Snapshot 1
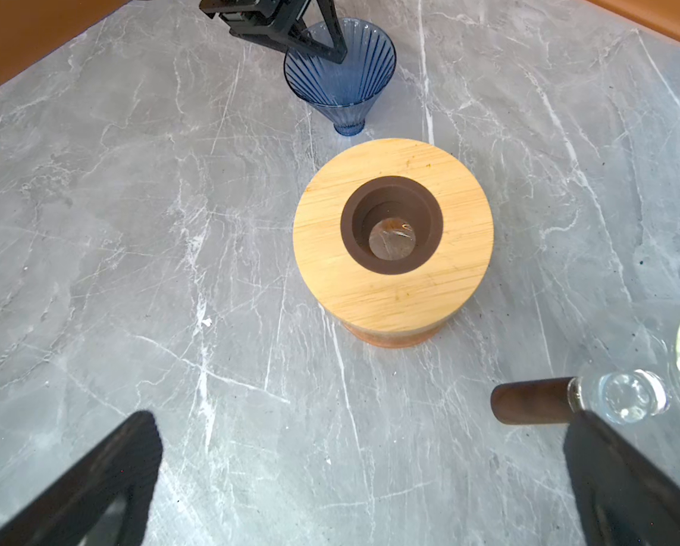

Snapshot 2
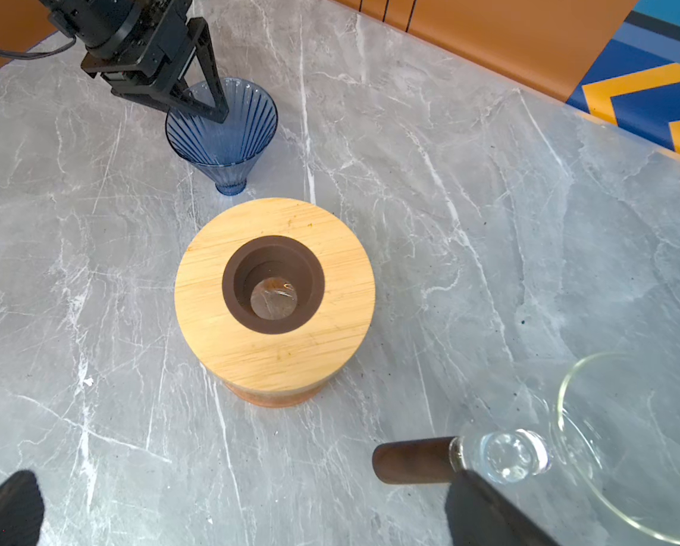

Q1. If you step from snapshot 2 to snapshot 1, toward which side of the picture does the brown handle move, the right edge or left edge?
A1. Right edge

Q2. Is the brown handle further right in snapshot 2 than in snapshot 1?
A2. No

